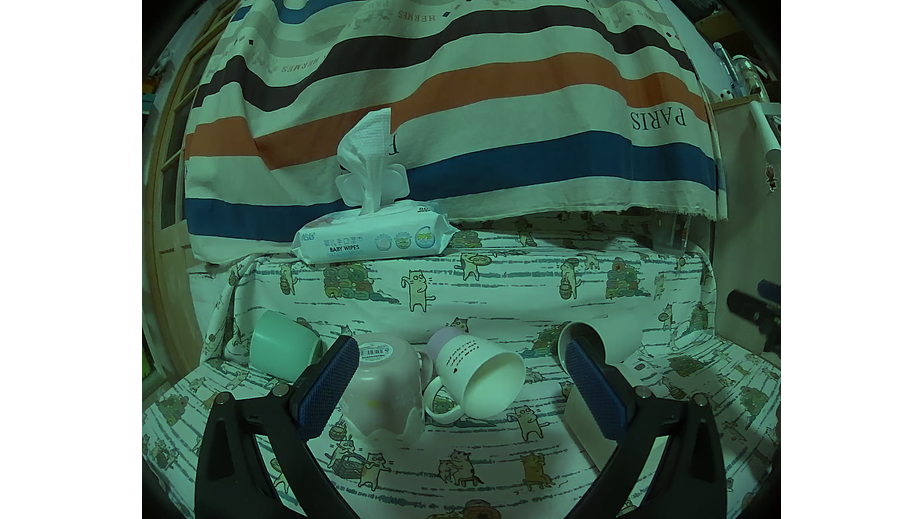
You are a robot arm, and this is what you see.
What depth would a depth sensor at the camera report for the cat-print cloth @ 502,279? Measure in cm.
30.4 cm
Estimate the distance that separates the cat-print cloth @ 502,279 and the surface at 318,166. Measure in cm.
32.6 cm
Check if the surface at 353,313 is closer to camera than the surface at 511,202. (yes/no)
yes
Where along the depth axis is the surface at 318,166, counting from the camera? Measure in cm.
31.8 cm
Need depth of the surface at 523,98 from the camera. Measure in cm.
29.4 cm
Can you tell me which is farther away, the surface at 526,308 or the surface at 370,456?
the surface at 526,308
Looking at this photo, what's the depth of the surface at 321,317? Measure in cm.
31.3 cm
